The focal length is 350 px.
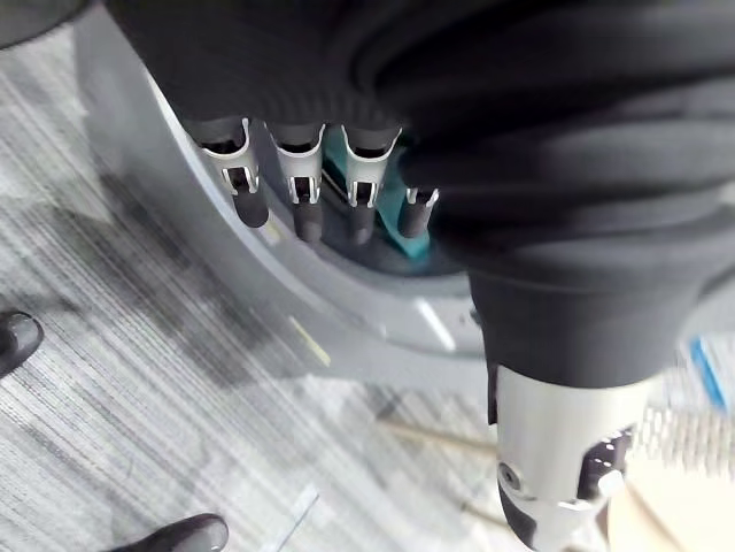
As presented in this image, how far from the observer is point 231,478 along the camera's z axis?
1.853ft

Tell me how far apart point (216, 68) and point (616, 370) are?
0.100 metres

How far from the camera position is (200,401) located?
547 millimetres

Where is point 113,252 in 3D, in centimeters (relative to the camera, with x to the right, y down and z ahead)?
(-37.8, -5.0, 50.1)

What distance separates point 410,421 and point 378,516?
197 mm

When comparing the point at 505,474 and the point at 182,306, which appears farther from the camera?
the point at 182,306

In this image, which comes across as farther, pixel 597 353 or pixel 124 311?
pixel 124 311

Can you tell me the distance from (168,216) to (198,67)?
1.805 ft

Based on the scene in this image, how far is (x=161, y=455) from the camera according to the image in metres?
0.514

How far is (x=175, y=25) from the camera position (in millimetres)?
66

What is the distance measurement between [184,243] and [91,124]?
0.203 metres

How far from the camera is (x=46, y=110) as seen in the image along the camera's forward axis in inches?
18.67

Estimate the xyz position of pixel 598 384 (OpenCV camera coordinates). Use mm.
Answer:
(42, 18, 65)

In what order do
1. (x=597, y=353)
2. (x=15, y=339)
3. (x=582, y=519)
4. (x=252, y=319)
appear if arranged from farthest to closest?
(x=252, y=319) → (x=15, y=339) → (x=582, y=519) → (x=597, y=353)

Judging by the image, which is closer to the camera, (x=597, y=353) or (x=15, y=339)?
(x=597, y=353)

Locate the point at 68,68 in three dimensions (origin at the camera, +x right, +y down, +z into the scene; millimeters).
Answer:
(-439, -312, 491)

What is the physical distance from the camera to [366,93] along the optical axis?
7.0 cm

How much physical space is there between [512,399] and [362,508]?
2.469 ft

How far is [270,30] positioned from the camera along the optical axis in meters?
0.060

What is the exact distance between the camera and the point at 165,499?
0.514 meters

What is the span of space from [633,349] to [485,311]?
2.6 cm

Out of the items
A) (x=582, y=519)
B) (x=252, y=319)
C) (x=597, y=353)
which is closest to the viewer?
(x=597, y=353)

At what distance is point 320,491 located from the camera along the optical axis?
65.3cm
